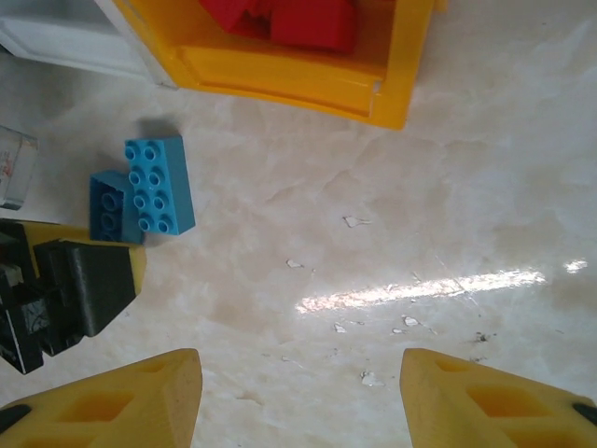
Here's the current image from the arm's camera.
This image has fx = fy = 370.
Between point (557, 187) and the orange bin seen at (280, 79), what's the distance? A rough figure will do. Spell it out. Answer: Fourteen centimetres.
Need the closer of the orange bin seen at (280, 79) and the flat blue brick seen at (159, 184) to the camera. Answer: The orange bin.
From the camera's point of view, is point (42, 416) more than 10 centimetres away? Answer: No.
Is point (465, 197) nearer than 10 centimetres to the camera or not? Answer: No.
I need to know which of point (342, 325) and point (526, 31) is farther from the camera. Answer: Point (342, 325).
